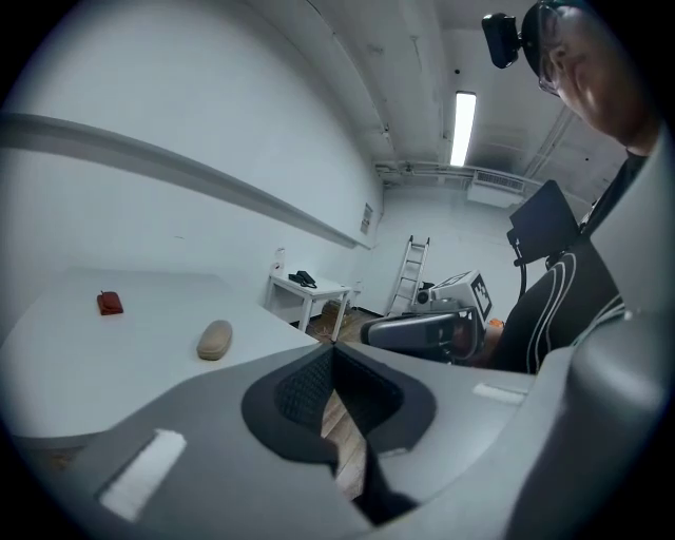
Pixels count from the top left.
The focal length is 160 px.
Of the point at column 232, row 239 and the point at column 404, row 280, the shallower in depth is the point at column 232, row 239.
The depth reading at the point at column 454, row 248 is 2.73 m.
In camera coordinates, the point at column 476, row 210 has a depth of 2.53 m.
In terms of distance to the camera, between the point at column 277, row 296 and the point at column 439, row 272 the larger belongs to the point at column 439, row 272.
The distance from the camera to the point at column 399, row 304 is 3.07 m.
